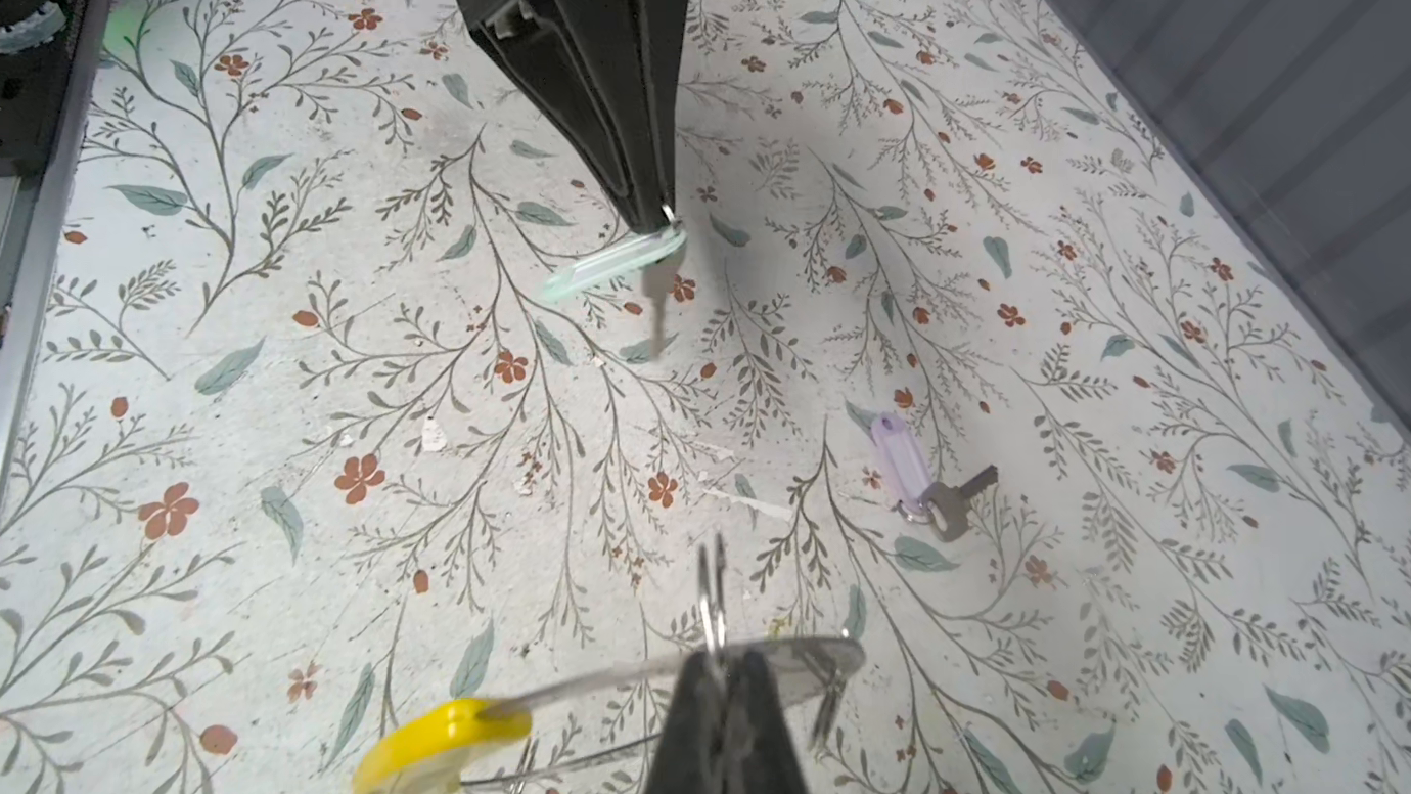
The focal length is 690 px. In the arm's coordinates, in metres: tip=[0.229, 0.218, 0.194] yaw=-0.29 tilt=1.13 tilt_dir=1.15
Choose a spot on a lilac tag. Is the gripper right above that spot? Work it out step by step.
Lilac tag: at (918, 477)
Where the gripper would land: (583, 792)
Error right in the picture ≈ 0.146 m
Error up in the picture ≈ 0.119 m
Picture right, in the arm's axes = (cos(yaw), sin(yaw)) = (cos(-0.29), sin(-0.29)) = (0.958, -0.286)
Picture up, in the arm's axes = (-sin(yaw), cos(yaw)) = (0.286, 0.958)
Move = error right · picture right + error up · picture up = 0.146 · (0.958, -0.286) + 0.119 · (0.286, 0.958) = (0.174, 0.072) m
Goal = tip + move = (0.229, 0.218) + (0.174, 0.072) = (0.403, 0.290) m
Distance to move = √(0.174² + 0.072²) = 0.188 m
Lined up (within 0.02 m)? 0.188 ≥ 0.02, so no
